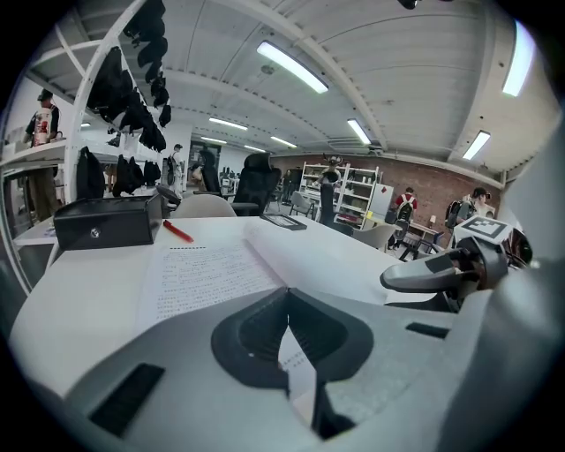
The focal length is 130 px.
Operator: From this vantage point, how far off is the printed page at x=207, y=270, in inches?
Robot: The distance from the camera to the printed page at x=207, y=270 is 7.1 in.
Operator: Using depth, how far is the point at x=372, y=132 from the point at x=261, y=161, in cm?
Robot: The real-world distance between the point at x=372, y=132 and the point at x=261, y=161 is approximately 368.2 cm.
